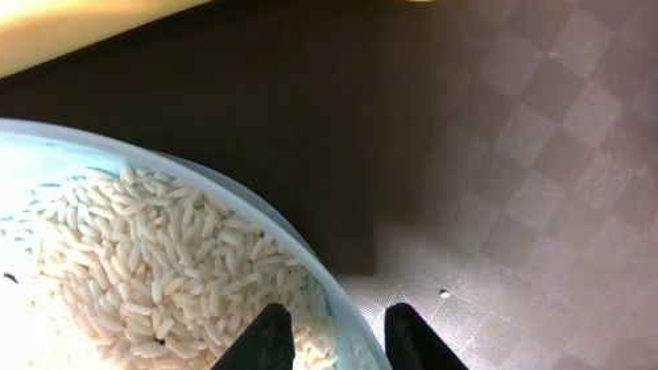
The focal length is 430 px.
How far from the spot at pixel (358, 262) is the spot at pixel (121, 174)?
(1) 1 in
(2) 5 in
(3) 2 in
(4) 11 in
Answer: (3)
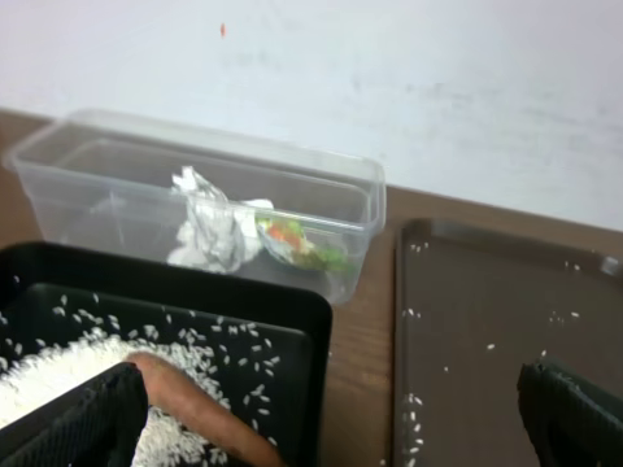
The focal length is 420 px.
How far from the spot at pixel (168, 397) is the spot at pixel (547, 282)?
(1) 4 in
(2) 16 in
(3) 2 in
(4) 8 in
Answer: (2)
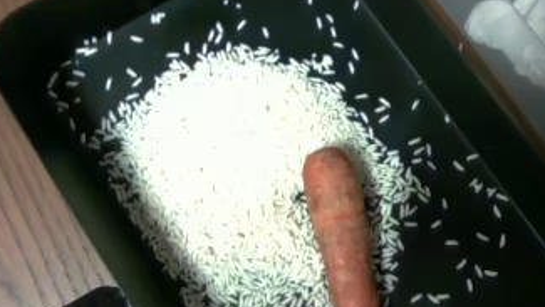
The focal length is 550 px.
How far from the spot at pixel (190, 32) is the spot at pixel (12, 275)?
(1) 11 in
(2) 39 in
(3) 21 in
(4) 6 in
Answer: (4)
